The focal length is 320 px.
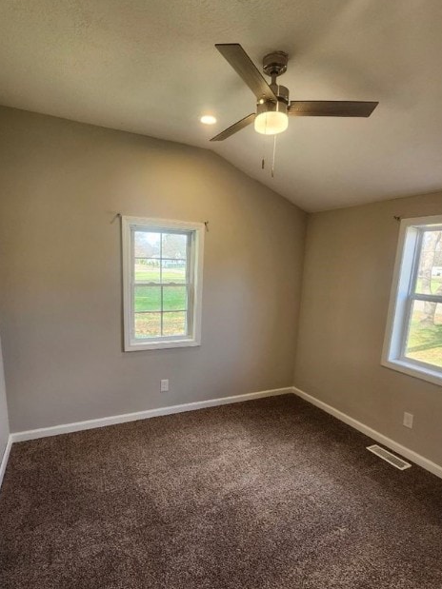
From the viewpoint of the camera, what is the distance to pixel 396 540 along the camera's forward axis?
1.87m

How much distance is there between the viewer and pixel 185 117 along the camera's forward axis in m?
2.54

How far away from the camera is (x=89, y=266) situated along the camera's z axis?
2812mm

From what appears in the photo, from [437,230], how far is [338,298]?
1.07m

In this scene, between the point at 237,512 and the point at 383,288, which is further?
the point at 383,288

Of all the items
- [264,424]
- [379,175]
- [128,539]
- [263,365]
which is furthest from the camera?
[263,365]

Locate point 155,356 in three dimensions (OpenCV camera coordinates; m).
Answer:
(-0.66, 0.63, 3.18)

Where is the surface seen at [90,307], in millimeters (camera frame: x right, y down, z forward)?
(-1176, 128, 2851)

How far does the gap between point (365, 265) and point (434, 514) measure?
6.79ft

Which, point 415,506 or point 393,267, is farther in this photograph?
point 393,267

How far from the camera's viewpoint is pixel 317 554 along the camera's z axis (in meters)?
1.74

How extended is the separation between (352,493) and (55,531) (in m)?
1.99

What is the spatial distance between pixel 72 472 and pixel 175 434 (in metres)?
0.93

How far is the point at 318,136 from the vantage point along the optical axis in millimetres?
2446

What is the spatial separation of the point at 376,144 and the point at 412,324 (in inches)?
61.5

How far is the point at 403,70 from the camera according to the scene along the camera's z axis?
171 cm

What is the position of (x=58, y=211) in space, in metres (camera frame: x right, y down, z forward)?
(-1.34, -0.67, 2.67)

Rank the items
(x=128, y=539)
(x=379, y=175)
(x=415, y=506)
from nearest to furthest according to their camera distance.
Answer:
(x=128, y=539), (x=415, y=506), (x=379, y=175)

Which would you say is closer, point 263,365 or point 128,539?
point 128,539

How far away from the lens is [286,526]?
75.9 inches

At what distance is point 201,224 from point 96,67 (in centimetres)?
155

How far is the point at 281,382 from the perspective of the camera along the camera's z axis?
4.01 m

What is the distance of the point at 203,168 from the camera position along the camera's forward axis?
3228 mm
